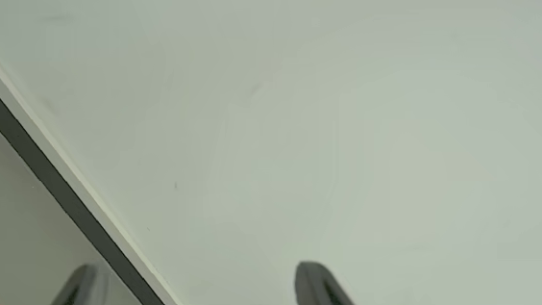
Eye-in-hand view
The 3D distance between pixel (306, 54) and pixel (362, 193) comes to 0.22 meters.
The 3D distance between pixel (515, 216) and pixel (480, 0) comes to 0.30 meters.
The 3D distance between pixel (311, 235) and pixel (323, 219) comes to 0.03 meters.
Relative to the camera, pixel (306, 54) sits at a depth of 0.64 meters.
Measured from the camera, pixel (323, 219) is 0.74 meters away.
